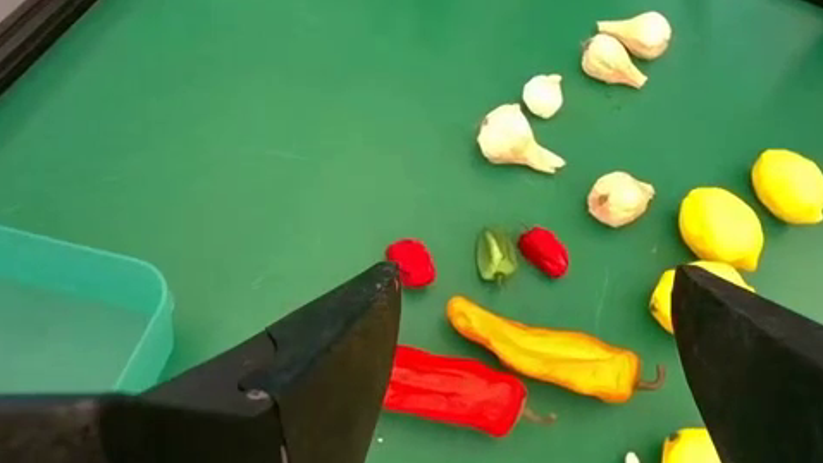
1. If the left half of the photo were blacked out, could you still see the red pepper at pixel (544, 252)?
Yes.
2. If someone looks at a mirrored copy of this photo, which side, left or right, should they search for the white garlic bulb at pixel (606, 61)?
Left.
